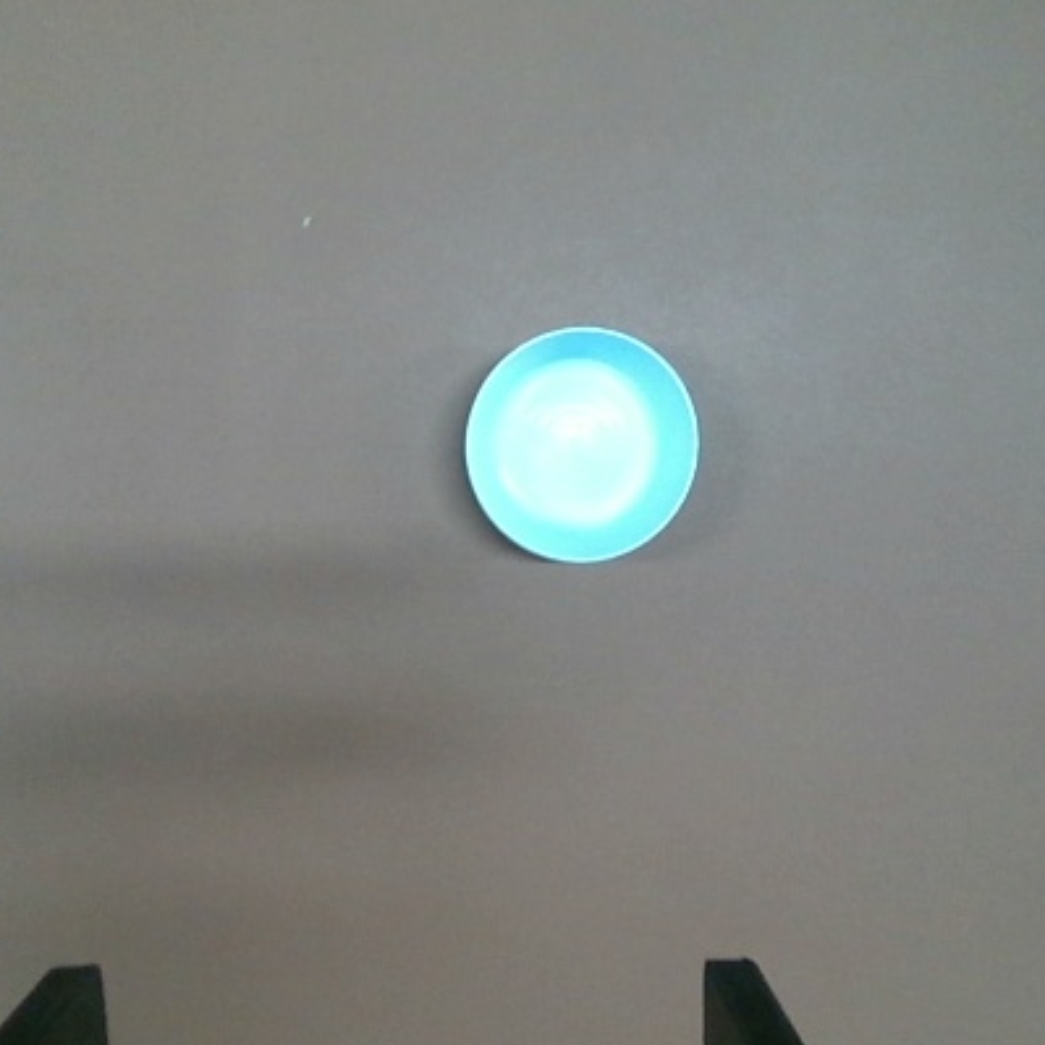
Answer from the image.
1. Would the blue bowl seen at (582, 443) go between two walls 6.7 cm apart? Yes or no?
No
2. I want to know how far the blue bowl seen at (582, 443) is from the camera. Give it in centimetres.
55.8
